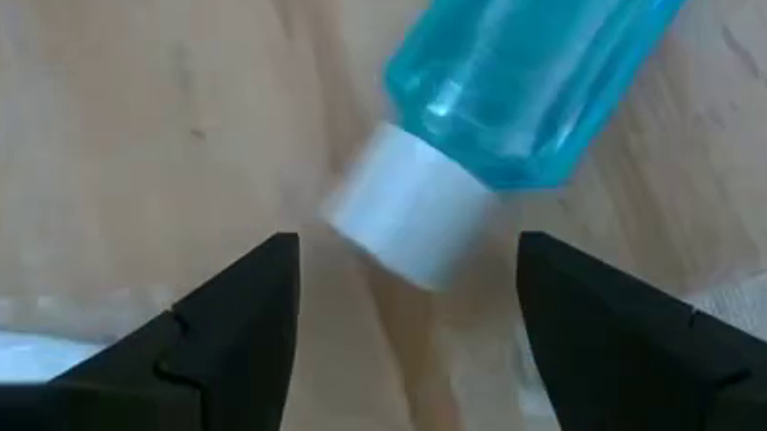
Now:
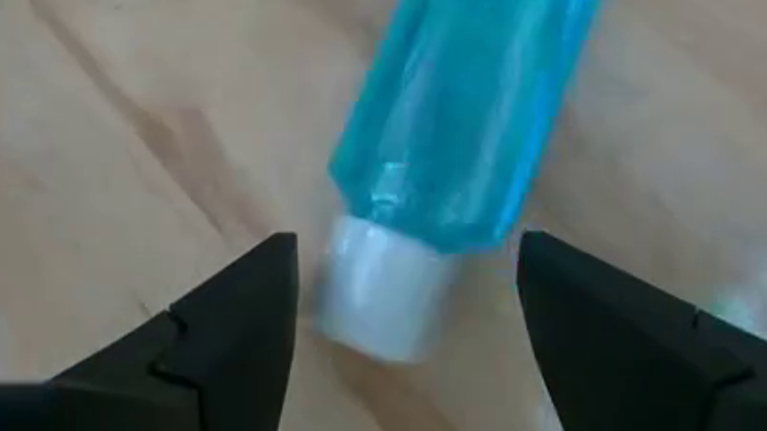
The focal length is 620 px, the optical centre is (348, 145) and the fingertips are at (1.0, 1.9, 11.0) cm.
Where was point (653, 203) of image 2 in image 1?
[719, 181]
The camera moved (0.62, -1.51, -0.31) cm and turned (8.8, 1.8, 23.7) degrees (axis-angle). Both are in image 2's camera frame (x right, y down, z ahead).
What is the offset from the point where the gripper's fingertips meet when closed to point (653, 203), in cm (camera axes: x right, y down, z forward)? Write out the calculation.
Match in image 1: (719, 181)
Lens distortion: small
Corrected for the turn = (719, 181) rotated by (-8.8, -1.8, -23.7) degrees = (697, 126)
Disparity in y = 126 - 203 = -77 px
Pixels from centre = 126 - 145 = -19 px
Depth = (focal length * move down - pixels from centre * move ahead) / disparity = (620 * (-1.51) - (-19) * (-0.31)) / (-77) = (-936.2 - 5.89) / (-77) = -942.09 / (-77) = 12.2 cm
Right of the camera = (x - centre x) * depth / focal length = (653 - 348) * 12.2 / 620 = 6.0 cm
Down from the camera = (y - centre y) * depth / focal length = (203 - 145) * 12.2 / 620 = 1.1 cm
From the fingertips = (right, down, depth) - fingertips = (6.0, 1.1, 12.2) - (1.0, 1.9, 11.0) = (5.0, -0.8, 1.2) cm
Between the fingers? no
